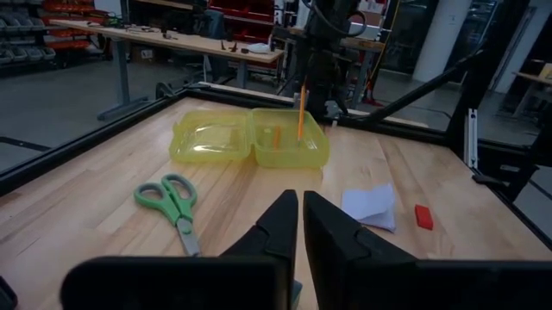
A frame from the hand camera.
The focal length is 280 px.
Do you know how far the fingertips are from the green-handled scissors near 175,206, in centimetres? No need to be exact. Tell me briefly. -> Estimated at 30 centimetres.
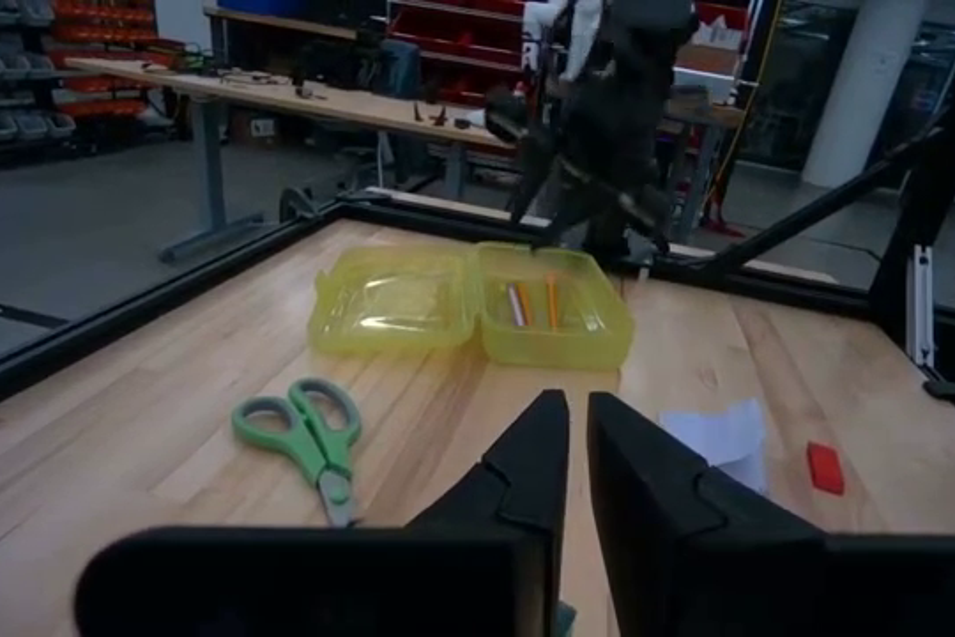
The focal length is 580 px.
Do you know how far the fingertips are from the green-handled scissors near 313,443, in centimetres? No need to be exact. Tell me briefly. -> Estimated at 31 centimetres.
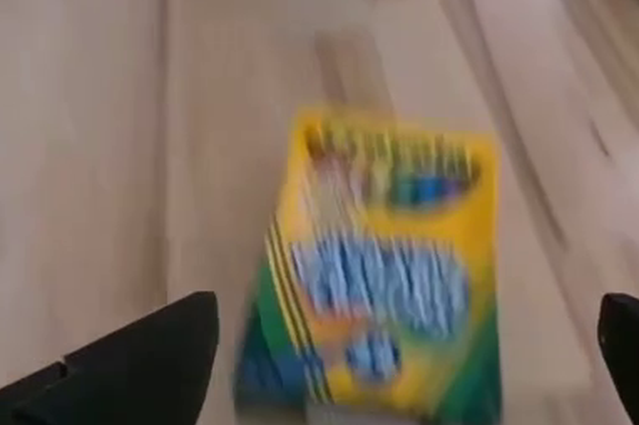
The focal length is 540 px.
Do you know how far the fingertips are from the yellow-green crayon box near 370,348, in centimetres? No need to be exact. Tell me briefly. -> Estimated at 4 centimetres.
